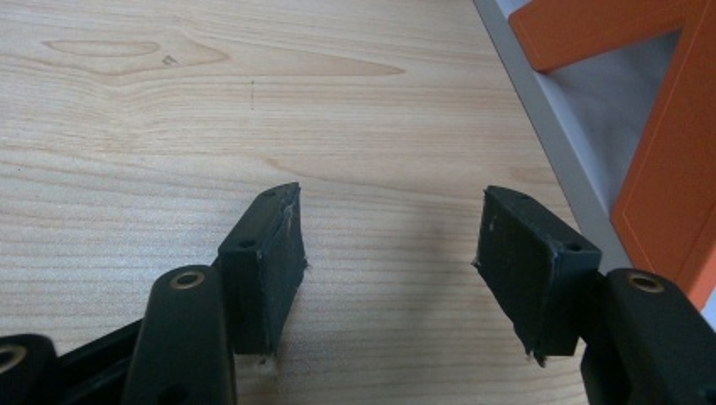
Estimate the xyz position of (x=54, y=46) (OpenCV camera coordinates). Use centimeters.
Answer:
(-10.9, -5.6, 13.1)

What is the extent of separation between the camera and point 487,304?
11.2cm

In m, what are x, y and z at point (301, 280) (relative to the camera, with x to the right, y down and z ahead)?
(-0.016, 0.022, 0.104)

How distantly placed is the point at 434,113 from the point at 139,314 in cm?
12.3

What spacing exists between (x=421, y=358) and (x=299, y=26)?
0.143 m

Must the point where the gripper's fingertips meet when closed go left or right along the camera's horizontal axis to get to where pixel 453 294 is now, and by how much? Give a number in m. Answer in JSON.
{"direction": "right", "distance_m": 0.020}

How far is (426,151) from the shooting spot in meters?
0.139

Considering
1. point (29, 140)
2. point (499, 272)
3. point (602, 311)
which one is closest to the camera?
point (602, 311)

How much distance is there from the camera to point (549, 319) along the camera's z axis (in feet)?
0.239

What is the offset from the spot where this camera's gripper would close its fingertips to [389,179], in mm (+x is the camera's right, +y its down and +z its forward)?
(1, -16, 16)

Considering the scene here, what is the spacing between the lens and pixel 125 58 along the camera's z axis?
0.135 metres

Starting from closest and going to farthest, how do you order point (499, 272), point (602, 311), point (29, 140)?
point (602, 311) < point (499, 272) < point (29, 140)

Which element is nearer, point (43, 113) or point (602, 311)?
point (602, 311)

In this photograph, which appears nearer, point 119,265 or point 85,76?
point 119,265

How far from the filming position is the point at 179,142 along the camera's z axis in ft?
0.396

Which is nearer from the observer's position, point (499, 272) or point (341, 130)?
point (499, 272)

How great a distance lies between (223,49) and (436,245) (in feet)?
0.369

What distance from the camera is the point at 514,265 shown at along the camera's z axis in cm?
8.2

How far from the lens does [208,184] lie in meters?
0.115

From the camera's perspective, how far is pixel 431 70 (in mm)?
164

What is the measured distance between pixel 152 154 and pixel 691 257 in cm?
16.0

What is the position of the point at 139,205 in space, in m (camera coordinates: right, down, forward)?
(-0.065, 0.001, 0.107)

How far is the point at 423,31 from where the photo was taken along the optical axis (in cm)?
17.8

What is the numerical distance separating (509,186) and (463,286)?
4.7cm

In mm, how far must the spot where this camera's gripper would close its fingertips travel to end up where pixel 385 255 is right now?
9

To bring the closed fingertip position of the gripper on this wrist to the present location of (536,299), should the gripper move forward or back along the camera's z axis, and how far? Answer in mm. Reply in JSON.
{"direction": "back", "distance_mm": 39}

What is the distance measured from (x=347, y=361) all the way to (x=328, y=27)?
5.51 inches
